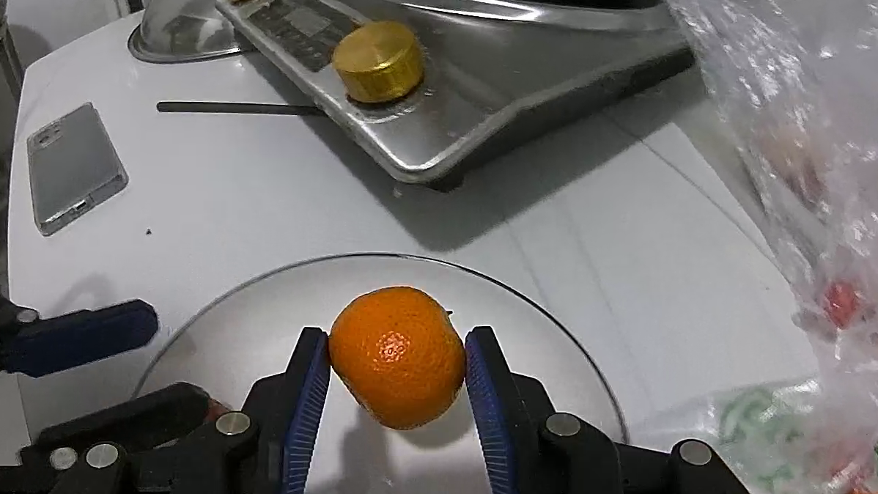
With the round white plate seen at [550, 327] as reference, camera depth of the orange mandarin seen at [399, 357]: closer.
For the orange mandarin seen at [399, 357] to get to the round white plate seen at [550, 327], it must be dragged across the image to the right.
